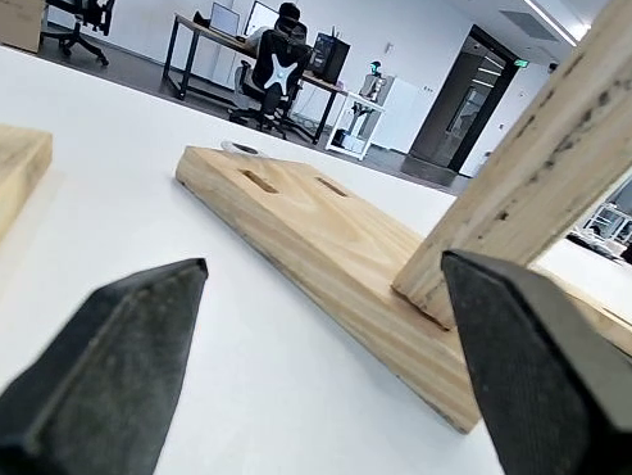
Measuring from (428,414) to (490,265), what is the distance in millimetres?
119

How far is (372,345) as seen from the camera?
193 mm

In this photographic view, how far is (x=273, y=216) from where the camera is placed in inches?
9.06

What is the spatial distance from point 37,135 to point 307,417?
20.0 cm

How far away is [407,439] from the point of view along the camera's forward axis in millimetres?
151

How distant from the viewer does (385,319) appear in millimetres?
188

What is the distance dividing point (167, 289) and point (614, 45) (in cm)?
16.3

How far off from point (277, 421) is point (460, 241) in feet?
0.34

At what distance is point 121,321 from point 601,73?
16.8 cm

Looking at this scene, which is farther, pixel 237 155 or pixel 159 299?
pixel 237 155

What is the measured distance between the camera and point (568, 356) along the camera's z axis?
0.06 meters

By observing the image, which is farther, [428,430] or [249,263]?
[249,263]

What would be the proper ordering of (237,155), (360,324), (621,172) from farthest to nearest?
(237,155)
(360,324)
(621,172)

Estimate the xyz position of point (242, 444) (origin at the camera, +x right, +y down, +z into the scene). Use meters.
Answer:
(-0.023, 0.066, 0.120)

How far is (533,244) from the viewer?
0.16 meters

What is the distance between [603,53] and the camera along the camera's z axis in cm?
13.9

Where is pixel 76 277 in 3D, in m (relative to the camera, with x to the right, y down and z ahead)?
(-0.097, 0.016, 0.155)

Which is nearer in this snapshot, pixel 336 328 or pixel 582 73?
pixel 582 73

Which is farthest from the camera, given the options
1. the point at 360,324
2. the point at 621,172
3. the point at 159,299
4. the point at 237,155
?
the point at 237,155

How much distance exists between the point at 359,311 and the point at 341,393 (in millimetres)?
48

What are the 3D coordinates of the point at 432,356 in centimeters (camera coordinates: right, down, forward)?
(5.3, 5.4, 17.5)

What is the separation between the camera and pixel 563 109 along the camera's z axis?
0.15 metres

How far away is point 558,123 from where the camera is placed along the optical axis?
149 mm
